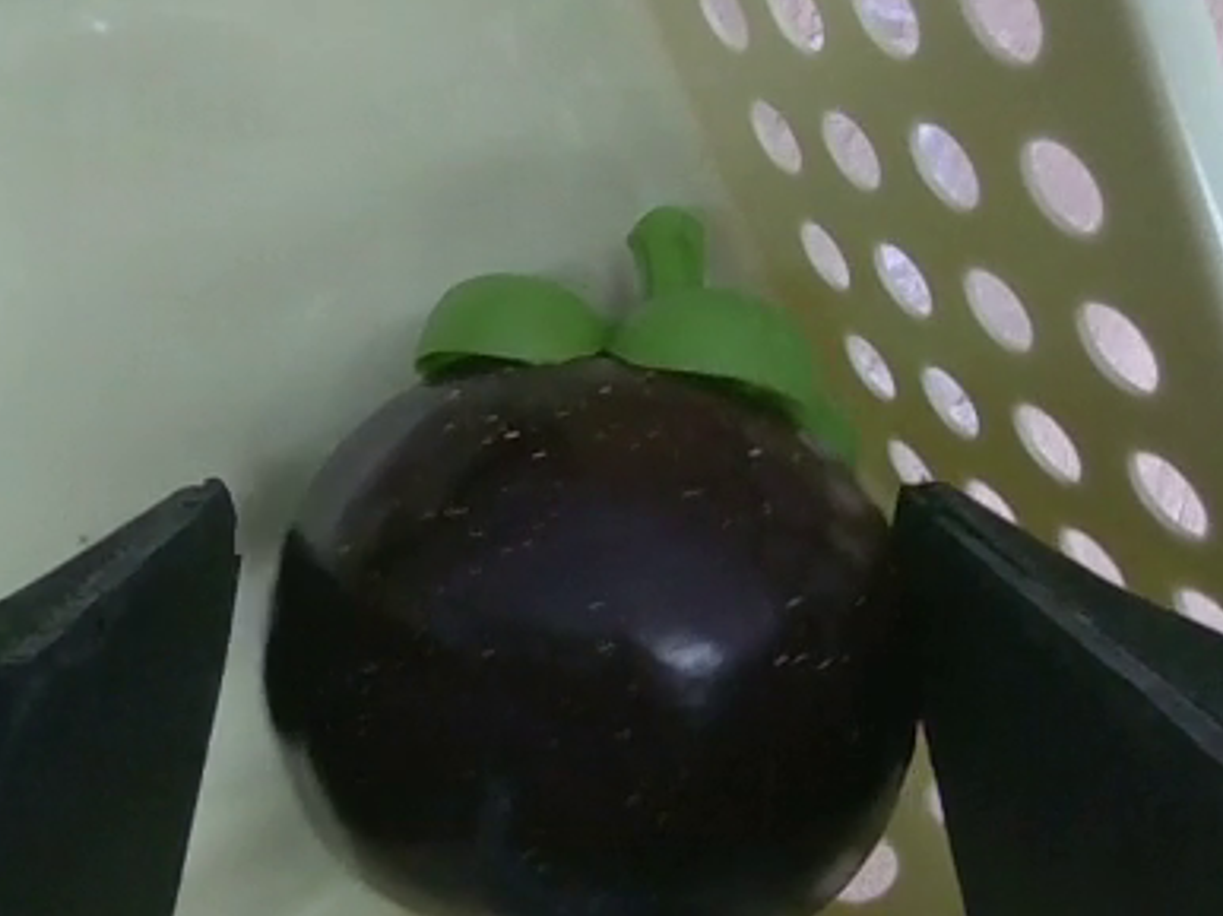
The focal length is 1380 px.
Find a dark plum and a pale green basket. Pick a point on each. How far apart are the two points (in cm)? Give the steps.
Dark plum: at (597, 654), depth ≈ 10.7 cm
Pale green basket: at (926, 4), depth ≈ 11.1 cm
Offset in the image plane ≈ 5.8 cm
Depth offset = 11.1 - 10.7 = 0.4 cm
Straight-line distance = sqrt(offset in the image plane^2 + depth offset^2) = sqrt(5.8^2 + 0.4^2) = 5.8 cm
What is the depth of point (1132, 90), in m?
0.094
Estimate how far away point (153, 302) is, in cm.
15.1
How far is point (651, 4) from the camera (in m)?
0.159
